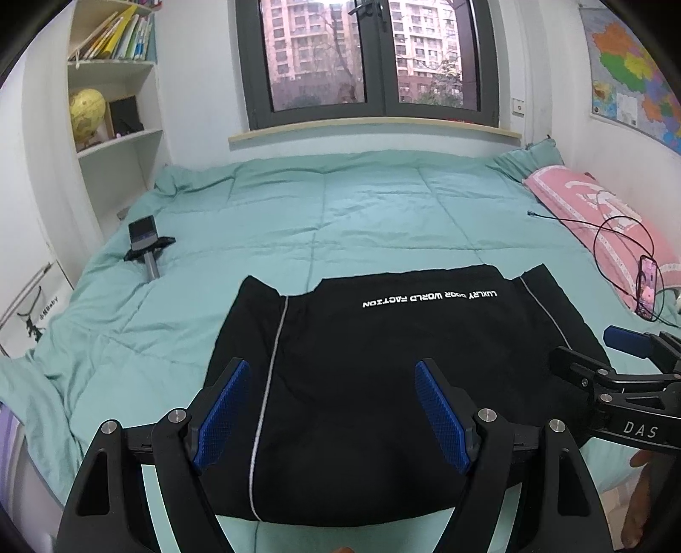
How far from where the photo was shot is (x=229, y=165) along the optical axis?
3.279 feet

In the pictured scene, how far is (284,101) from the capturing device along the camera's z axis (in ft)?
3.224

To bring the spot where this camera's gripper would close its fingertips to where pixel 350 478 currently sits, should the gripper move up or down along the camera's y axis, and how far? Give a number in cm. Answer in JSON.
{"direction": "down", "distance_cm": 11.8}

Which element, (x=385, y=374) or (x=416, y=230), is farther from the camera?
(x=416, y=230)

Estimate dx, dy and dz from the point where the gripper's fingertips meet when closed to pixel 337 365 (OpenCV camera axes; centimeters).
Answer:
(0.2, 4.1, 12.9)

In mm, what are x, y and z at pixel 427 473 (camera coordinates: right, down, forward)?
(75, 151, 168)

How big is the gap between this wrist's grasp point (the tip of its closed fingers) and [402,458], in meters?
0.131

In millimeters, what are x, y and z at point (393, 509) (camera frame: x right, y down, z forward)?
(46, 174, 151)

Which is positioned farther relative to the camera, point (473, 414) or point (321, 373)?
point (321, 373)

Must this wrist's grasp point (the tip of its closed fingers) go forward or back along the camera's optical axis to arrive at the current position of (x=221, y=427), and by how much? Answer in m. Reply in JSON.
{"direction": "back", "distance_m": 0.054}

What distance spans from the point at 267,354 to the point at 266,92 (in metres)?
1.204

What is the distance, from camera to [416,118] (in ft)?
2.966

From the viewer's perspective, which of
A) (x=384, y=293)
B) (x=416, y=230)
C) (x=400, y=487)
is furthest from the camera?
(x=416, y=230)

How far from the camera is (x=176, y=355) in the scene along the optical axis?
359mm

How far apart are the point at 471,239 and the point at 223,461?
0.662 m

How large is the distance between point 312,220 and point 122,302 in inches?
21.21

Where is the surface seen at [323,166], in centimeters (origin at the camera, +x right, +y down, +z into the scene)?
(-4.8, -49.3, 97.1)

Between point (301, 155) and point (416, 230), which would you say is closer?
point (416, 230)

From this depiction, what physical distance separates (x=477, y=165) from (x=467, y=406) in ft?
3.888

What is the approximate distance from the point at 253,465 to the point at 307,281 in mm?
365

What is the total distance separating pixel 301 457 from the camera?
0.192m

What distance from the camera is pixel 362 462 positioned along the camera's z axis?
0.186m

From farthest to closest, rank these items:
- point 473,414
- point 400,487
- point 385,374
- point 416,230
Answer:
point 416,230, point 385,374, point 400,487, point 473,414

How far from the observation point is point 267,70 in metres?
0.870

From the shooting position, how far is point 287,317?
0.336 metres

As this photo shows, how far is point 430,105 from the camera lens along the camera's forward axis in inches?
37.25

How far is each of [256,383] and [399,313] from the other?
0.170 m
